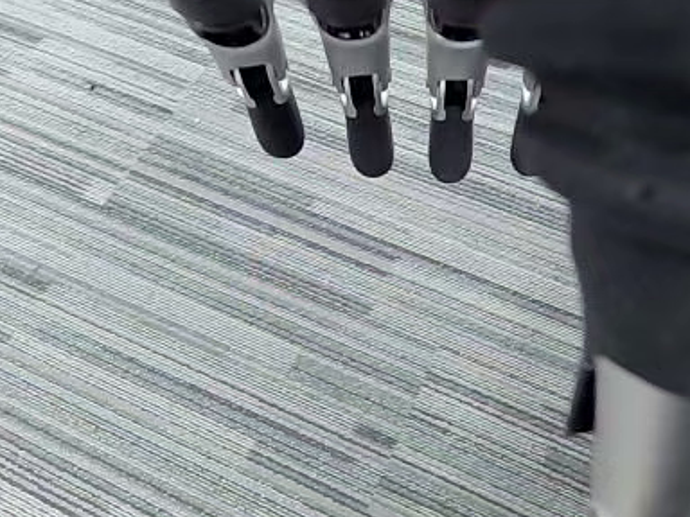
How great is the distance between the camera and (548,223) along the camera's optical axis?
2.163ft

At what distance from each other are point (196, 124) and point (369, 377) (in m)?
0.427

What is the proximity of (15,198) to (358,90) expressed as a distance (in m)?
0.732

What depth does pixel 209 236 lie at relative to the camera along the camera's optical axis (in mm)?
709

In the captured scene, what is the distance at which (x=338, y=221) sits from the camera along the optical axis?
0.697 m

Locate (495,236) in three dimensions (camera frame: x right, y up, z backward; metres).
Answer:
(0.188, 0.028, -0.661)

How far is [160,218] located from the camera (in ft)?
2.388

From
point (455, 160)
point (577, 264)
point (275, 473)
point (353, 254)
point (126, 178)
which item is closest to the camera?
point (577, 264)

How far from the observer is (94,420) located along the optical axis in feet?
2.047

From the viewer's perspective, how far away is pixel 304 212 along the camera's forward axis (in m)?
0.708

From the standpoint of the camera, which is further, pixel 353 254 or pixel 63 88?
pixel 63 88

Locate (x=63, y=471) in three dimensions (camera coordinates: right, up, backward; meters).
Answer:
(-0.279, -0.216, -0.604)

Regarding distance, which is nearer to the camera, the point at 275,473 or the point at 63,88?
the point at 275,473

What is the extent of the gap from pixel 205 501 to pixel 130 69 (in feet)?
1.979

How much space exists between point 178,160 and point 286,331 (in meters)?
0.286

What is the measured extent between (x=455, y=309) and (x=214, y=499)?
12.60 inches

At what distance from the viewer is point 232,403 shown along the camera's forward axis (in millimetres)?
613

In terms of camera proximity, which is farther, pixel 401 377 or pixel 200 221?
pixel 200 221

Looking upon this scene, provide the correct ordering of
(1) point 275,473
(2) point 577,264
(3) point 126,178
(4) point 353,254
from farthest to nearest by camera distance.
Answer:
(3) point 126,178
(4) point 353,254
(1) point 275,473
(2) point 577,264

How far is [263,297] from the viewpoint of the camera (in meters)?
0.663

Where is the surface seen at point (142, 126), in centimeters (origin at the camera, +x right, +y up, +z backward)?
(-26.6, 17.8, -79.6)

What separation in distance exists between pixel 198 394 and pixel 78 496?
5.62 inches

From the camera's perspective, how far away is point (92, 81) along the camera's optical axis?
0.840 m
